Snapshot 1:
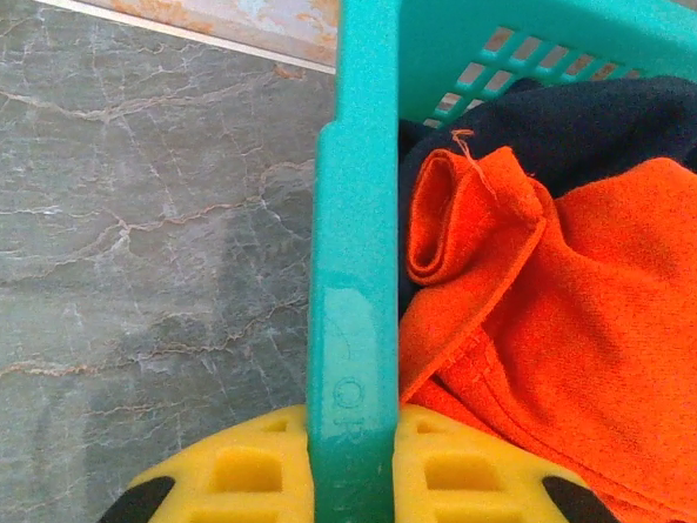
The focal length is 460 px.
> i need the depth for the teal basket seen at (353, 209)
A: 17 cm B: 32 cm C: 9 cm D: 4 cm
C
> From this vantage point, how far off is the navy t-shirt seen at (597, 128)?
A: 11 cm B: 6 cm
A
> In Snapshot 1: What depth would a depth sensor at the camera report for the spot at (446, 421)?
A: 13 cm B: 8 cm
B
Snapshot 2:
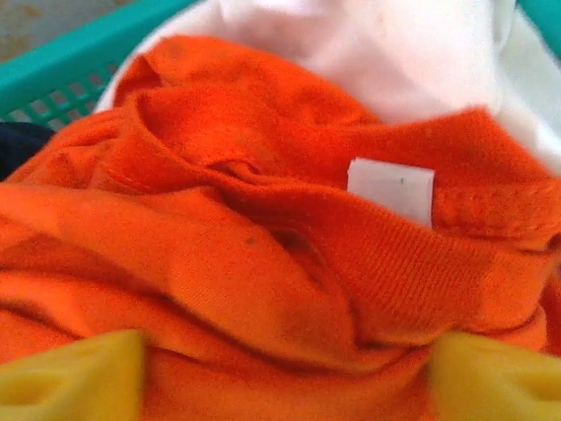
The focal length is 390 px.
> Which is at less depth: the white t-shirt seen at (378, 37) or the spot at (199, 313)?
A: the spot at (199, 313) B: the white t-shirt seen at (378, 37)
A
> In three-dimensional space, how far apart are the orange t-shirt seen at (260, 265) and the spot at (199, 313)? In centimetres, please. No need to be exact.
2 cm.
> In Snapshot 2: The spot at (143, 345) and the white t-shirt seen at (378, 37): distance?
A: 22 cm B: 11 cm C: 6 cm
B
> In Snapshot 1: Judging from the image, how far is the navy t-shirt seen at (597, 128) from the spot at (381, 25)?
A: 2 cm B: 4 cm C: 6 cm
C
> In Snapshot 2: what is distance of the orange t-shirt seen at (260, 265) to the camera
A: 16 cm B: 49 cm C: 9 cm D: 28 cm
C
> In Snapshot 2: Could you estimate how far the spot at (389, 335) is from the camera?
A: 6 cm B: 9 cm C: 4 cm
B
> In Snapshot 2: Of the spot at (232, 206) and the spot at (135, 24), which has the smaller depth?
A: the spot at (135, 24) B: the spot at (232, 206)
B
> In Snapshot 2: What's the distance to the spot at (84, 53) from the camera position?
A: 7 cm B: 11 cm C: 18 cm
C
